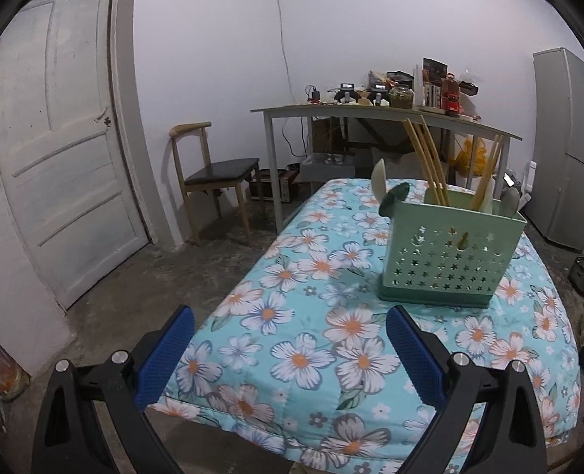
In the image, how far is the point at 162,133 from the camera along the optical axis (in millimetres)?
1090

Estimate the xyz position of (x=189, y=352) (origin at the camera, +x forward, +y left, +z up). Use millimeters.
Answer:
(246, 125, -141)

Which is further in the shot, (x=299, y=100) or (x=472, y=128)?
(x=299, y=100)

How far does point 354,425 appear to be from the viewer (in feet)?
0.527

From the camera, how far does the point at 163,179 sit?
46.57 inches

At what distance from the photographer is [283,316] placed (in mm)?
280

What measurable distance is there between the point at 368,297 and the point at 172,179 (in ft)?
4.291

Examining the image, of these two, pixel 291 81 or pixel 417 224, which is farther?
pixel 291 81

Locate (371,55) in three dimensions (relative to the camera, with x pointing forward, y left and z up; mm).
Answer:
(1583, -718, 1642)

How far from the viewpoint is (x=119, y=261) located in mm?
1213

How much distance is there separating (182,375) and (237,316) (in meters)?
0.106

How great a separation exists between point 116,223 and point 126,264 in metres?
0.262

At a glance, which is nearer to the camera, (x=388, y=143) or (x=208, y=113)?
(x=208, y=113)

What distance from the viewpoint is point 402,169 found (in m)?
1.268

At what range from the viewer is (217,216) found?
5.367 ft

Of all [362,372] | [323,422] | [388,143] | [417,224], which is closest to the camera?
[323,422]

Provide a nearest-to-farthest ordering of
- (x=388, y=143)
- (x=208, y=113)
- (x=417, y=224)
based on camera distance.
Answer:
(x=417, y=224) → (x=208, y=113) → (x=388, y=143)

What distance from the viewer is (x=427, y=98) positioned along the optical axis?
38.69 inches

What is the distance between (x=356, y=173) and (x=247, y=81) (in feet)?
3.868

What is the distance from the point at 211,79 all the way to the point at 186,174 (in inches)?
27.17

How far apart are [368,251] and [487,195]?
0.219 metres

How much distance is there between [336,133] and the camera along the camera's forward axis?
175.3 centimetres

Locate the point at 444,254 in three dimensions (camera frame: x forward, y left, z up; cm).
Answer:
(23.8, -18.0, -1.9)
